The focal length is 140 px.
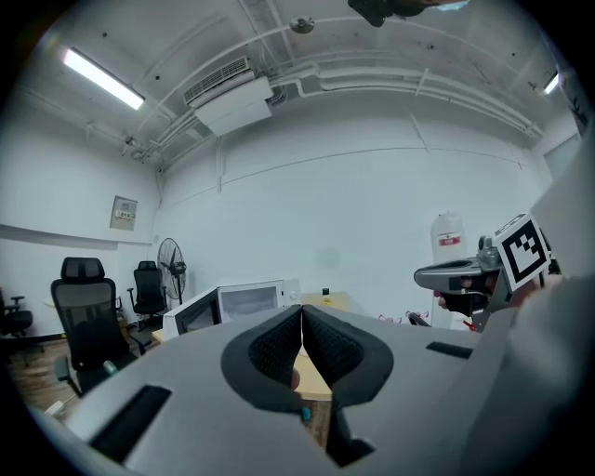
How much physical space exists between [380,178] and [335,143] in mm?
642

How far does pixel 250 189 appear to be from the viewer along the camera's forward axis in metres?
1.567

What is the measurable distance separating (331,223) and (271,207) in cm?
65.8

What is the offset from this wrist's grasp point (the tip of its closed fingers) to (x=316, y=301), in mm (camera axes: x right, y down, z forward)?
(139, 453, 935)

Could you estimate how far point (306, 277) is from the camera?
131.5cm

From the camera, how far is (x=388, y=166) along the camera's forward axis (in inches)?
48.02

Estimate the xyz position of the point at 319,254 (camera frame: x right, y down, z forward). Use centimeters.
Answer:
(20.2, 15.8, 130.8)

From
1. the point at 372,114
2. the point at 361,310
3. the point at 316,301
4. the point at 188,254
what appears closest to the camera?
the point at 316,301

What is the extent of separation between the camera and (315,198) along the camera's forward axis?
4.497 ft

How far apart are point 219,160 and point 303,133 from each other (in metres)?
1.211

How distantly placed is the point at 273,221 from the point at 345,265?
0.835 metres

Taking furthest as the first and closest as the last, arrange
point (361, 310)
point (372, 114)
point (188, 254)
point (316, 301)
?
point (188, 254), point (372, 114), point (361, 310), point (316, 301)

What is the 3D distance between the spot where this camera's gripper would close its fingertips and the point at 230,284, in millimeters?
644

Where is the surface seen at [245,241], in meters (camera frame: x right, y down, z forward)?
(-0.579, 0.041, 1.510)

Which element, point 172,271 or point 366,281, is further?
point 172,271

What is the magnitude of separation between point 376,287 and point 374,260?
0.827 feet

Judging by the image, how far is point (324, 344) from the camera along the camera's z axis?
78 millimetres

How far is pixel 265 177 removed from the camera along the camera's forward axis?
1.534 metres

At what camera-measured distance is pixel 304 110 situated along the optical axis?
153.8 centimetres

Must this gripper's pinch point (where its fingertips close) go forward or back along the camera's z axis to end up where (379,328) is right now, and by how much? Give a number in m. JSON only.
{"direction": "back", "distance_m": 0.044}

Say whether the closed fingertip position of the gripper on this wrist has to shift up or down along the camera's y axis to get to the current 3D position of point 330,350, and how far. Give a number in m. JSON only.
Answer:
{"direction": "down", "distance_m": 0.018}

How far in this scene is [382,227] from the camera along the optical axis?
119.3cm

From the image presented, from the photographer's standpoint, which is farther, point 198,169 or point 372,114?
point 198,169

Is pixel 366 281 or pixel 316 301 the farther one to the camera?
pixel 366 281

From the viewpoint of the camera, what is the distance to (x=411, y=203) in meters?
1.138

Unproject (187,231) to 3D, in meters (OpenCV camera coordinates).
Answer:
(-1.644, -0.084, 1.774)

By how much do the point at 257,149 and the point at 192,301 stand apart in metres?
1.861
